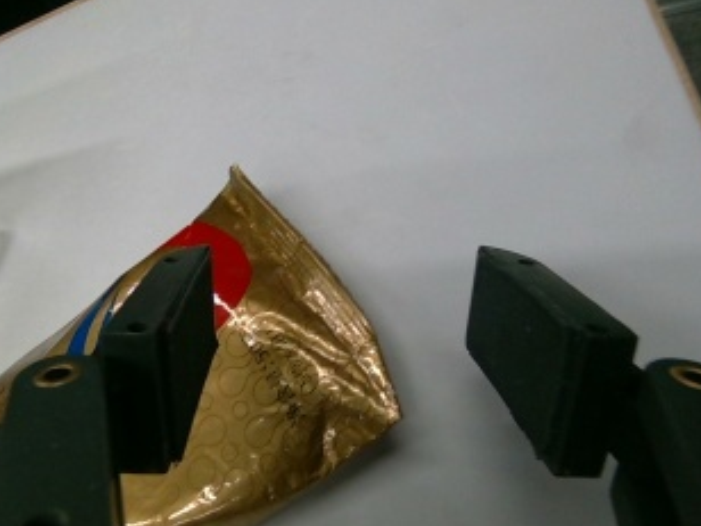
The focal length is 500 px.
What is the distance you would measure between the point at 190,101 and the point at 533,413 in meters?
0.208

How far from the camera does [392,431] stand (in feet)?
0.403

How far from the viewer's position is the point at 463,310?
13.2 cm

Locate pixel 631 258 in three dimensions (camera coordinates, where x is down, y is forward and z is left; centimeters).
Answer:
(-0.1, 12.6, -6.7)

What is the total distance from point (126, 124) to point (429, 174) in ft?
0.543

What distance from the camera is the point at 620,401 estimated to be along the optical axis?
7.3 cm

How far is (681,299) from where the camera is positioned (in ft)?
0.389

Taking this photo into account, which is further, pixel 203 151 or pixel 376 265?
pixel 203 151

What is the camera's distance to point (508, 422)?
0.385ft

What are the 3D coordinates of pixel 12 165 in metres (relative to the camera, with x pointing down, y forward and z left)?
(-0.057, 0.264, 0.195)

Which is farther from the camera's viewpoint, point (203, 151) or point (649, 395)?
point (203, 151)

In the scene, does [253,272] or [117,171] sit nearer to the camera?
[253,272]

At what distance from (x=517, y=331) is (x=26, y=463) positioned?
7.2 centimetres

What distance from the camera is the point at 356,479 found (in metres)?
0.120

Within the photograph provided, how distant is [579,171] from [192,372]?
11.7 centimetres

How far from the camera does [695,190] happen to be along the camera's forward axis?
0.130m

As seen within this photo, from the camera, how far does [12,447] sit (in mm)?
51

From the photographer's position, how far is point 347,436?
0.113 meters

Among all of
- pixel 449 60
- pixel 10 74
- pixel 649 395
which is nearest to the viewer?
pixel 649 395

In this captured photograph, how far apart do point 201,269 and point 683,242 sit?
0.366 feet

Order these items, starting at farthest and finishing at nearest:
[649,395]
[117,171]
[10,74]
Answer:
[10,74], [117,171], [649,395]

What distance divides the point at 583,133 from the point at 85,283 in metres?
0.181

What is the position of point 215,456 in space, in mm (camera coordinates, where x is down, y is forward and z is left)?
(47, 117, 33)
